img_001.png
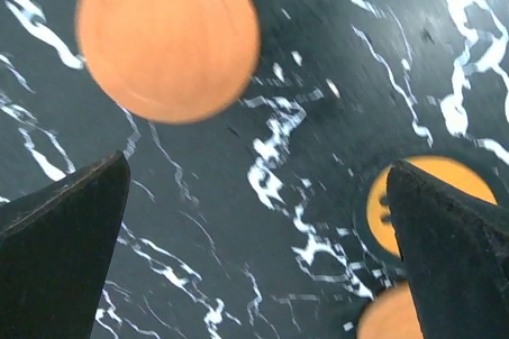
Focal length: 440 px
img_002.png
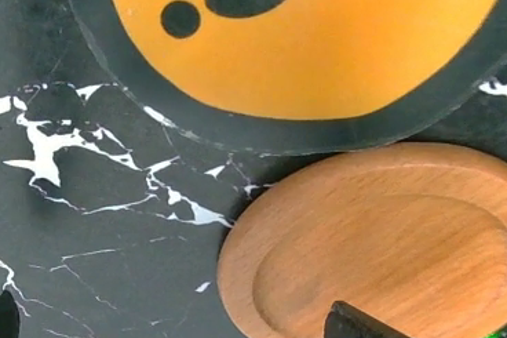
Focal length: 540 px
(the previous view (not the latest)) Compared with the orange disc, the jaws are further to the right in the image.
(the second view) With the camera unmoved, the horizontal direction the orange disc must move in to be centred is left.
